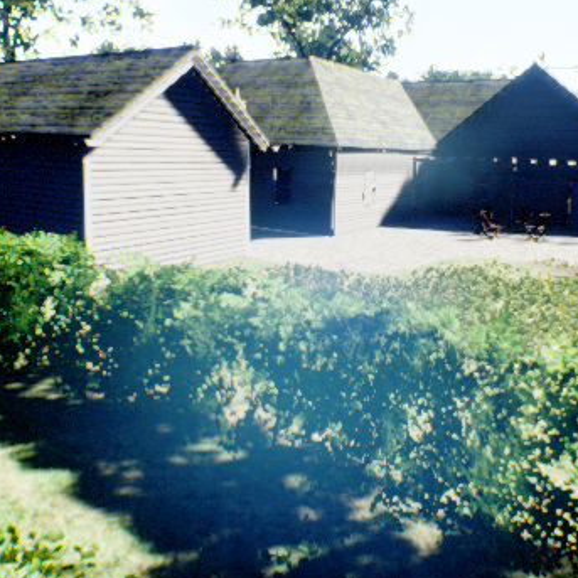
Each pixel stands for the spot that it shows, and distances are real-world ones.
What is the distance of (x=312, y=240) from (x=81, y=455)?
47.0 ft

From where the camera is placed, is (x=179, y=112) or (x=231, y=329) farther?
(x=179, y=112)

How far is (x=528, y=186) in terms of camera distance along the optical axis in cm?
2491

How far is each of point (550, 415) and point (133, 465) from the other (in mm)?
4187

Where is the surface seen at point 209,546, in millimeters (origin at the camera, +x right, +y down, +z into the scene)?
(-601, 2068, 4962)

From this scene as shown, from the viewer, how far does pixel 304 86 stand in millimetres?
23695

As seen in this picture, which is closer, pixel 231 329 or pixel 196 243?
pixel 231 329

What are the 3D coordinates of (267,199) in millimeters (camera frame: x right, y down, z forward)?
(-852, -3788, 22432)

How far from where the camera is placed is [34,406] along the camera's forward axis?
7456mm

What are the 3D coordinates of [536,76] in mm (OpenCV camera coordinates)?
(11928, -10264, 23494)

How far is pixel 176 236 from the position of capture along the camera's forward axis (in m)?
14.8

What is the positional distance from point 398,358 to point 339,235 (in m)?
16.7

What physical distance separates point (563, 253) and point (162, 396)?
15569 mm

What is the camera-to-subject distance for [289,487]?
18.8 ft

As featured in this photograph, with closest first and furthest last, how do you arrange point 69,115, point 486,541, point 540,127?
point 486,541
point 69,115
point 540,127

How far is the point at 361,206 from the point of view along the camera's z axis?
72.1ft

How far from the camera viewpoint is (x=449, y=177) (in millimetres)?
27377

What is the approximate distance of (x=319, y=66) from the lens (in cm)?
2540

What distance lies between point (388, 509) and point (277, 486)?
1131 millimetres

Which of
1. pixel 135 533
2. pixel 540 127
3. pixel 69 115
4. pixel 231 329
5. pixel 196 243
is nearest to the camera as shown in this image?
pixel 135 533

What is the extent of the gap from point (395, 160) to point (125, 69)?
13289 mm

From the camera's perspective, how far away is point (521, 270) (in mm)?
15135

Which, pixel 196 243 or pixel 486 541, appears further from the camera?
pixel 196 243
